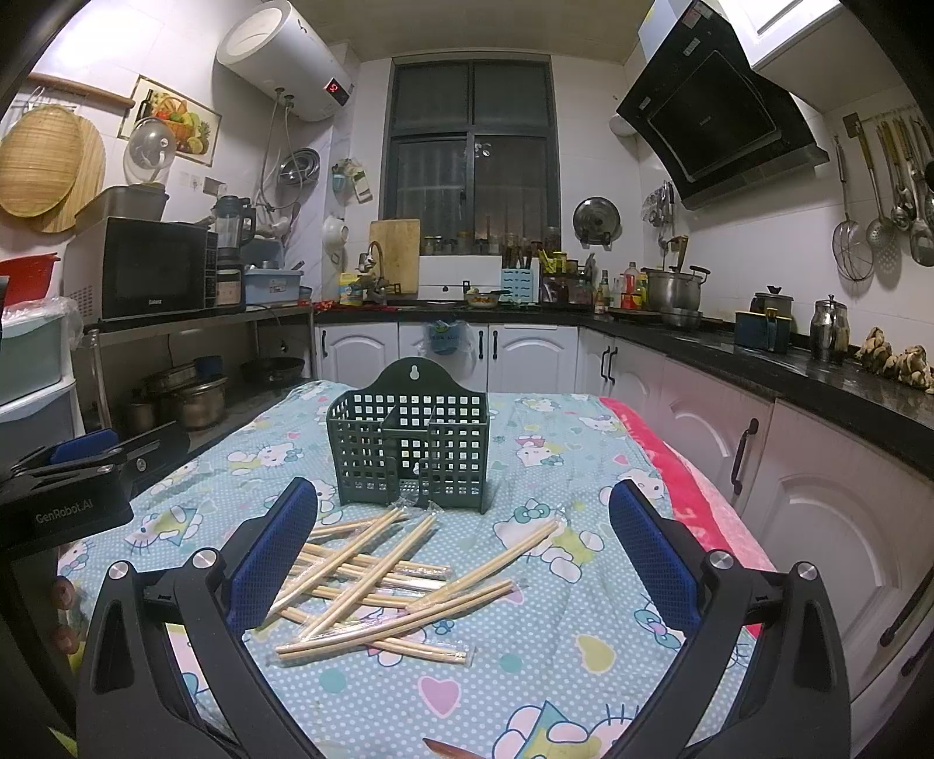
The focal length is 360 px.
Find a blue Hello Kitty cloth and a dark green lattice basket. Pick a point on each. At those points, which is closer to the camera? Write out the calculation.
Blue Hello Kitty cloth: at (575, 649), depth ≈ 19.7 cm
Dark green lattice basket: at (410, 436), depth ≈ 37.4 cm
Comparison: 19.7 < 37.4
Answer: blue Hello Kitty cloth
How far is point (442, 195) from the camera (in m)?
2.149
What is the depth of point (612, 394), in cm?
114.9
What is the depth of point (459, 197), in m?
2.132
